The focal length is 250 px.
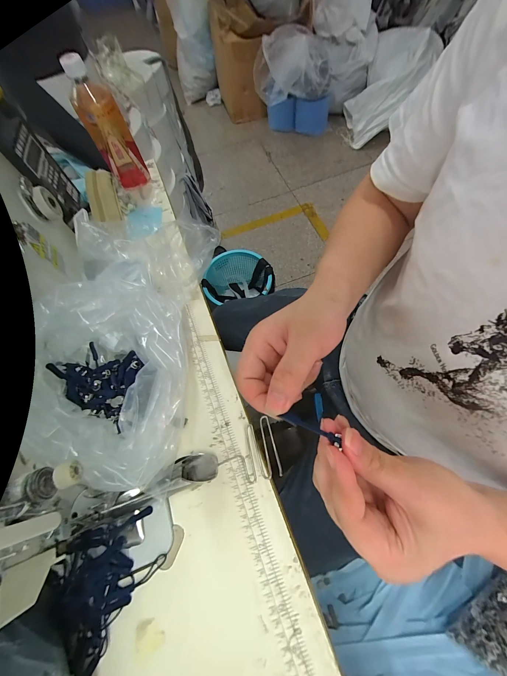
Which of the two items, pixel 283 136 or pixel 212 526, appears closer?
pixel 212 526

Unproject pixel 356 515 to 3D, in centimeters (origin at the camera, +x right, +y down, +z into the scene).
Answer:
(6.6, 11.3, 15.9)

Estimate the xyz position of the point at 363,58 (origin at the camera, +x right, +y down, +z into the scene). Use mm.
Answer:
(611, -1560, 1398)

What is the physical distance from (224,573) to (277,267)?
1.151m

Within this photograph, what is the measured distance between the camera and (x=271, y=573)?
264 millimetres

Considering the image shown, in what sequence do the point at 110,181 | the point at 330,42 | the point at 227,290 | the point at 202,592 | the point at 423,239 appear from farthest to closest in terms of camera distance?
the point at 330,42 → the point at 227,290 → the point at 110,181 → the point at 202,592 → the point at 423,239

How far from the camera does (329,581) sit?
18.62 inches

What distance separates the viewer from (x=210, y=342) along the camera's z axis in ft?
1.228

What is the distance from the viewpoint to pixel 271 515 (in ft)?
0.937

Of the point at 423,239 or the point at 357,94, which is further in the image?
the point at 357,94

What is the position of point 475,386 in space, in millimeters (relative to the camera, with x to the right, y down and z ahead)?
(184, 40, 208)

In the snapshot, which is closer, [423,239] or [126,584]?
[423,239]

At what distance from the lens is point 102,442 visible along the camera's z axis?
0.275 m

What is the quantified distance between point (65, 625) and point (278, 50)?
1.955 m

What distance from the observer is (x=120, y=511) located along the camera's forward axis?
0.283m

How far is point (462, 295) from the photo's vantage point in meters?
0.204

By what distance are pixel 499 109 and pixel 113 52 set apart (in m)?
1.024

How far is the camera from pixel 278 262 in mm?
1251

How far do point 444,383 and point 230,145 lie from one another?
170.5 cm

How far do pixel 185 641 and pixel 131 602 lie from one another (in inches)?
2.61

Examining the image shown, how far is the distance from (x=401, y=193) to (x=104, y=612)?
0.545m

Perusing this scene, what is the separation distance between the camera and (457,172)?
188 mm

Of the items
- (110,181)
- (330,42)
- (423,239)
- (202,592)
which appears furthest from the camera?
(330,42)
